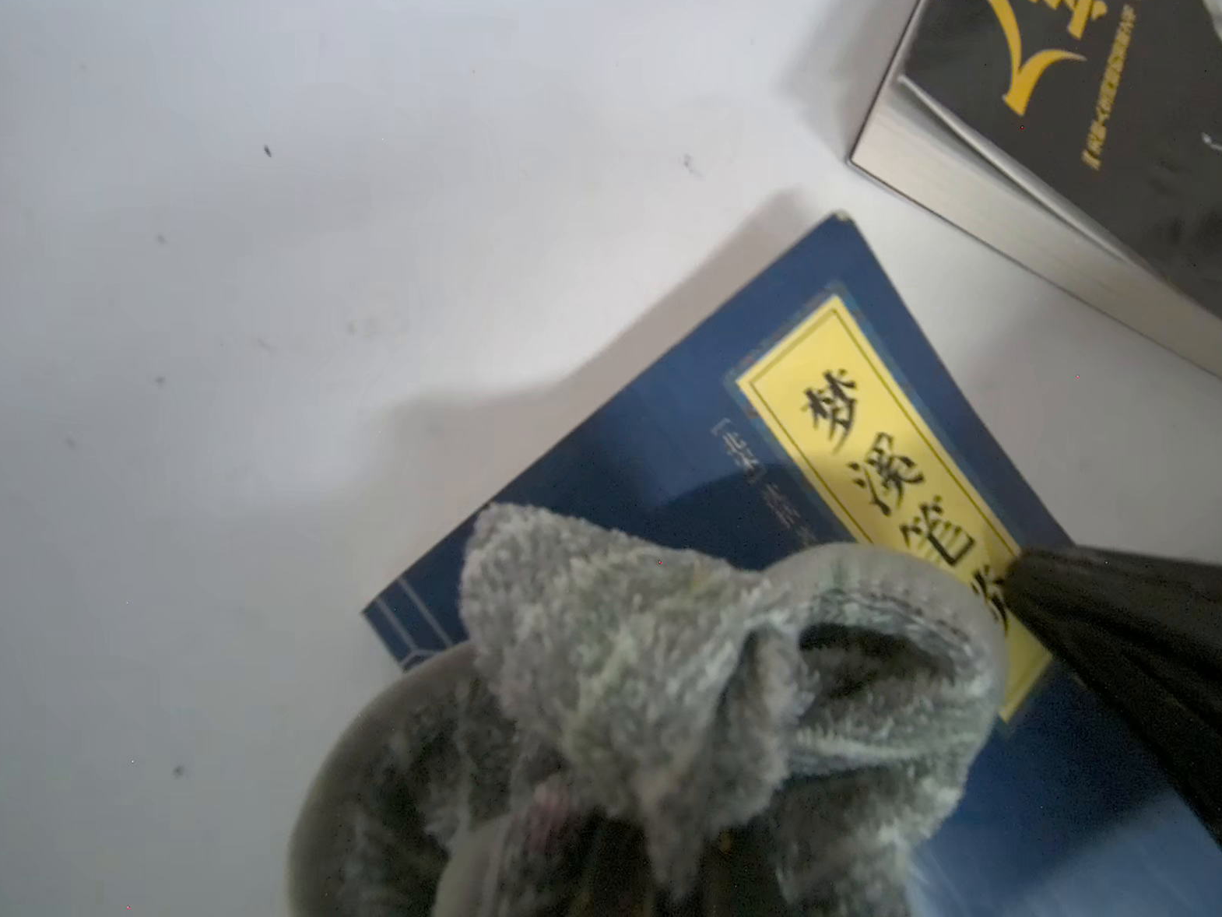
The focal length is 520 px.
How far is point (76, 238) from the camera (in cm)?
11.4
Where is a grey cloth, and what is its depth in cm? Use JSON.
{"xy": [671, 691], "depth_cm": 6.6}
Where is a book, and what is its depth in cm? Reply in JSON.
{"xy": [1143, 133], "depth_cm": 14.0}
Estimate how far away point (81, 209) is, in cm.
11.5
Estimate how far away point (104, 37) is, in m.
0.123
